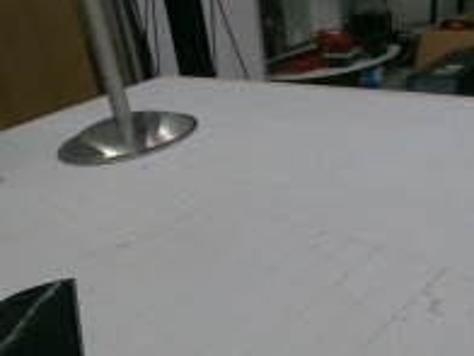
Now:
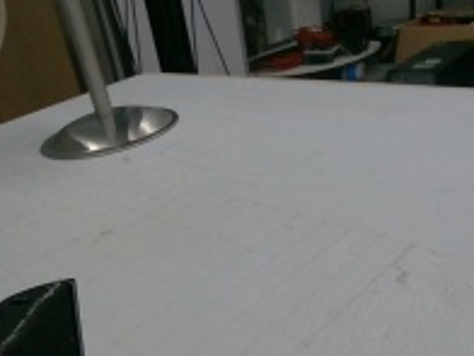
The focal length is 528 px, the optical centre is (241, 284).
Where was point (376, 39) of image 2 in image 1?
[395, 44]
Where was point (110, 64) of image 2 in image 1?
[128, 65]
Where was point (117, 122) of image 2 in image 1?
[135, 127]
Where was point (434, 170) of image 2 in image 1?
[465, 188]
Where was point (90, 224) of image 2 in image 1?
[107, 235]
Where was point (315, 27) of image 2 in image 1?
[334, 30]
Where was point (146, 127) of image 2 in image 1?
[164, 133]
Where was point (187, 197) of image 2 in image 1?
[206, 209]
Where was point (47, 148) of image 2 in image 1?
[64, 153]
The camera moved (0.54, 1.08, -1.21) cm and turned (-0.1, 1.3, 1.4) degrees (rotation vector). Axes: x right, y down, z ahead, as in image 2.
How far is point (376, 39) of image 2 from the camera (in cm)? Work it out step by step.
Same point in image 1: (395, 44)
Lens distortion: small
With the camera's turn undone = (395, 44) rotated by (0.1, -1.3, -1.4) degrees = (376, 41)
Shift in y = 41 − 39 = 2 px, too small to triangulate
Depth by eye ≈ 294.7 cm
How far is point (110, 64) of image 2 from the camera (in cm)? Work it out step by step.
Same point in image 1: (128, 65)
Lens distortion: small
With the camera's turn undone = (128, 65) rotated by (0.1, -1.3, -1.4) degrees = (110, 66)
Shift in y = 66 − 64 = 2 px, too small to triangulate
Depth by eye ≈ 142.3 cm
